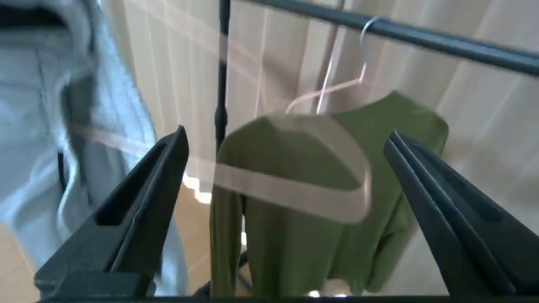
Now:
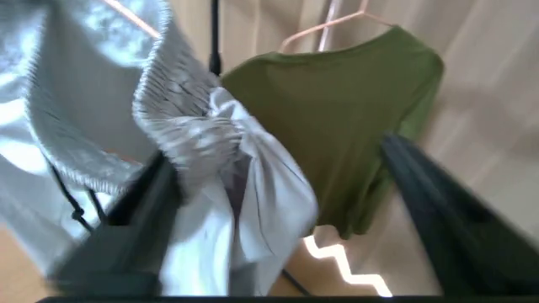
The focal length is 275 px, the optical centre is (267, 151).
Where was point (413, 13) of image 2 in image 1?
[405, 75]
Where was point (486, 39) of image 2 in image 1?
[473, 99]
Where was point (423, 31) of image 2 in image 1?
[415, 90]
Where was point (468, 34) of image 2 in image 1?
[457, 93]
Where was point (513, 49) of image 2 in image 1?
[498, 107]
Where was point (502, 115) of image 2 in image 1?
[497, 166]
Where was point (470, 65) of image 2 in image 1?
[461, 120]
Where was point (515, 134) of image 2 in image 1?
[512, 184]
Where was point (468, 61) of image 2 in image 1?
[459, 117]
